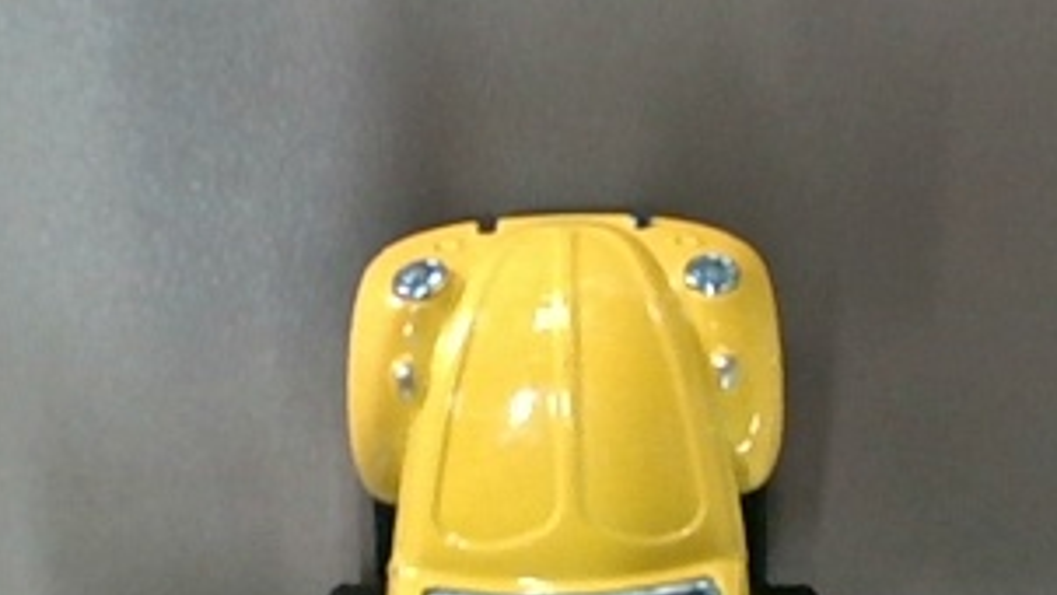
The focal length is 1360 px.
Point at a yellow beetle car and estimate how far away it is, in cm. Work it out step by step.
Pixel: (561, 376)
Opposite edges: (390, 591), (747, 591)
Apparent span = 747 - 390 = 357 px
Real span ≈ 3.5 cm
Distance from the camera = focal length · real span / apparent span = 1360 · 3.5 / 357 = 13.3 cm
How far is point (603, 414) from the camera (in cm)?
13.3
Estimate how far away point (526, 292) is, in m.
0.138
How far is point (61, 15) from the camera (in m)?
0.151
